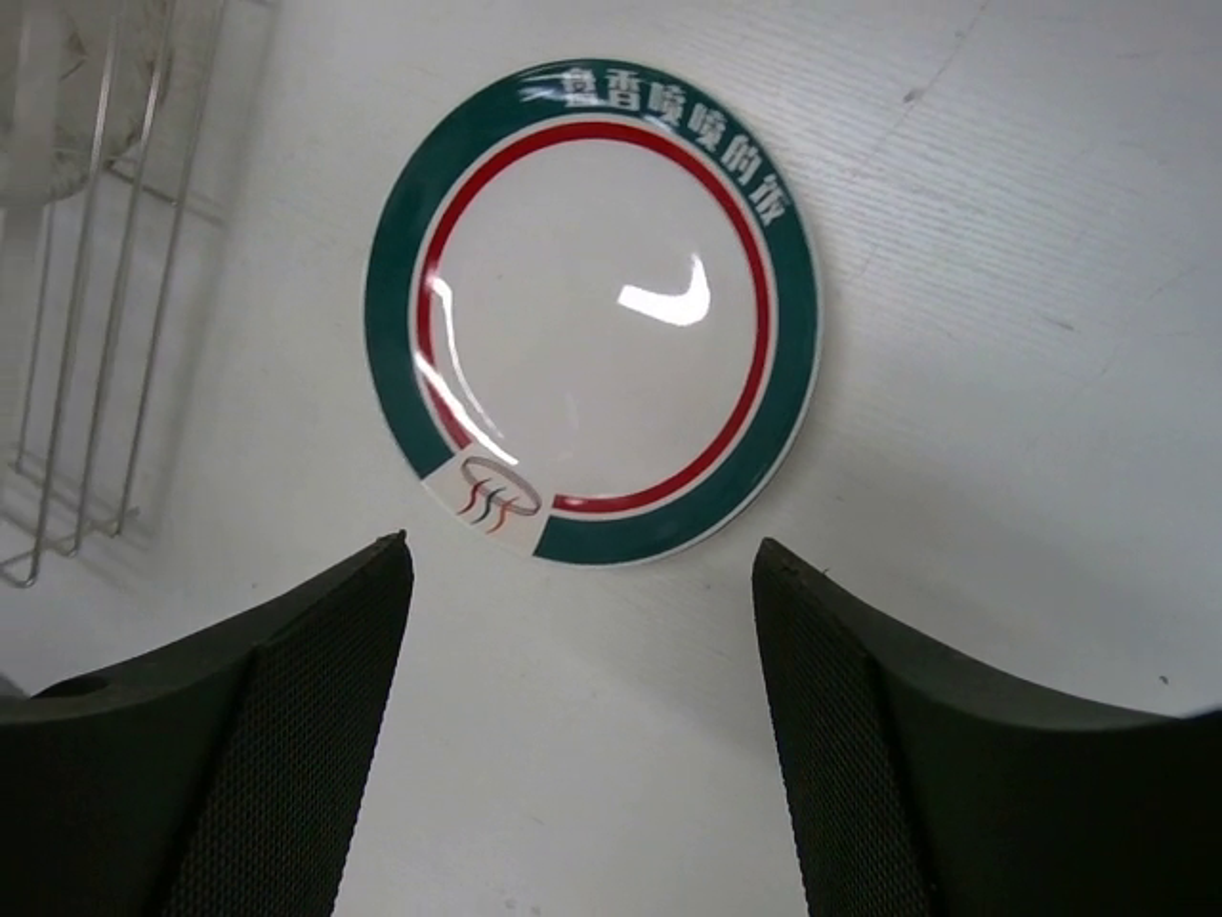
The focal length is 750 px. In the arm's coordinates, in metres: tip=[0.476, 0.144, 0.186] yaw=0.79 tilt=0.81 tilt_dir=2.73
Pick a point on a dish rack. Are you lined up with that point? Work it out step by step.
Dish rack: at (111, 214)
Spot straight below the gripper: (734, 463)
Offset right in the picture ≈ -0.361 m
Offset up in the picture ≈ 0.119 m
Picture right, in the arm's axes = (cos(yaw), sin(yaw)) = (cos(0.79), sin(0.79)) = (0.704, 0.710)
Picture up, in the arm's axes = (-sin(yaw), cos(yaw)) = (-0.710, 0.704)
Move = offset right · picture right + offset up · picture up = -0.361 · (0.704, 0.710) + 0.119 · (-0.710, 0.704) = (-0.339, -0.173) m
New position = tip + move = (0.476, 0.144) + (-0.339, -0.173) = (0.137, -0.029) m
Length of the move = √((-0.339)² + (-0.173)²) = 0.381 m
Lined up (within 0.02 m)? 0.381 ≥ 0.02, so no
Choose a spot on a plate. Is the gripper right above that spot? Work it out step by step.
Plate: at (592, 285)
Spot straight below the gripper: (734, 463)
Offset right in the picture ≈ -0.061 m
Offset up in the picture ≈ 0.069 m
Picture right, in the arm's axes = (cos(yaw), sin(yaw)) = (cos(0.79), sin(0.79)) = (0.704, 0.710)
Picture up, in the arm's axes = (-sin(yaw), cos(yaw)) = (-0.710, 0.704)
Move = offset right · picture right + offset up · picture up = -0.061 · (0.704, 0.710) + 0.069 · (-0.710, 0.704) = (-0.092, 0.005) m
New position = tip + move = (0.476, 0.144) + (-0.092, 0.005) = (0.384, 0.149) m
Length of the move = √((-0.092)² + 0.005²) = 0.092 m
Lined up (within 0.02 m)? 0.092 ≥ 0.02, so no
